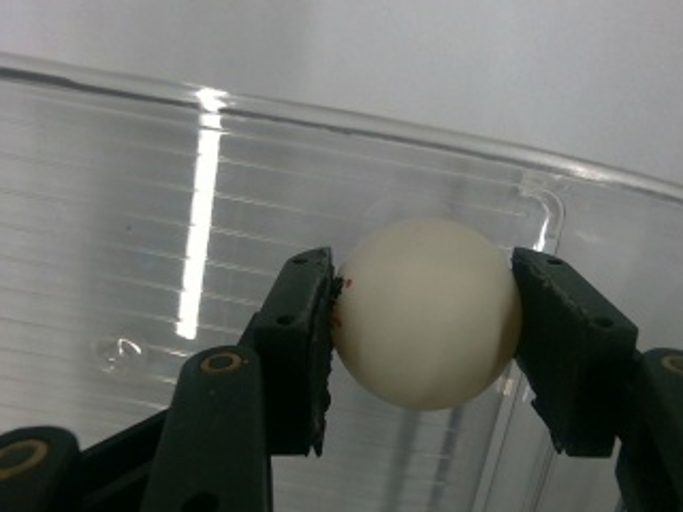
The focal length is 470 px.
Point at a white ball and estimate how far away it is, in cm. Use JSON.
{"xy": [427, 304], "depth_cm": 7.5}
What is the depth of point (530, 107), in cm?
13.5
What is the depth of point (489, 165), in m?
0.14
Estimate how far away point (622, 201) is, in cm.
14.1
